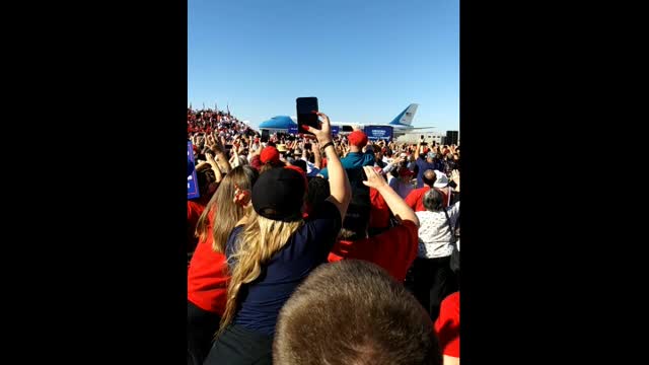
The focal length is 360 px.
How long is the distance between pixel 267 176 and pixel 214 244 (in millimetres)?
772

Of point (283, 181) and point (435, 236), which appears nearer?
point (283, 181)

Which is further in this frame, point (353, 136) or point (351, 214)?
point (353, 136)

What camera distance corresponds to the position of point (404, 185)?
20.5 feet

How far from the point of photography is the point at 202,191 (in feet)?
14.0

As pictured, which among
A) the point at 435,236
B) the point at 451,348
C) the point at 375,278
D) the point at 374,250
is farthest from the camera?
the point at 435,236

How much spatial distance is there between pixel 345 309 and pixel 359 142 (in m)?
3.60

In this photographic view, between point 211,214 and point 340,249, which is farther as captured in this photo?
point 211,214

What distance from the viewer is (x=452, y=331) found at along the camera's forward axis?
145 cm

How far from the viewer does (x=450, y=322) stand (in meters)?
1.49

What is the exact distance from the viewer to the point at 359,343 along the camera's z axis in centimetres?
76

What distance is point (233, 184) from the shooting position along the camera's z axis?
261 centimetres

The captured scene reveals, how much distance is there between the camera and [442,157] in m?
15.0

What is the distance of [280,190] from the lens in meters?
1.67

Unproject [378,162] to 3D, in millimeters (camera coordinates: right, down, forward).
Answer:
(1307, -476, 8695)

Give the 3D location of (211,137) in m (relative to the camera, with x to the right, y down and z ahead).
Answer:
(-1.42, -0.57, 4.54)

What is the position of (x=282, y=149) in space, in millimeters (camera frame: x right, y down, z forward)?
(-1026, -803, 8797)

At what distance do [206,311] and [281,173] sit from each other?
1096 mm

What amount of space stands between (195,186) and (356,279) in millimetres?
2929

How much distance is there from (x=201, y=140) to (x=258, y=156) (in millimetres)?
4198

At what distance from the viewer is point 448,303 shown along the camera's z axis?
161 centimetres

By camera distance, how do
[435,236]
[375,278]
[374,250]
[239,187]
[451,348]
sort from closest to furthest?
[375,278] → [451,348] → [374,250] → [239,187] → [435,236]

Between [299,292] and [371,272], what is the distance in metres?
0.20
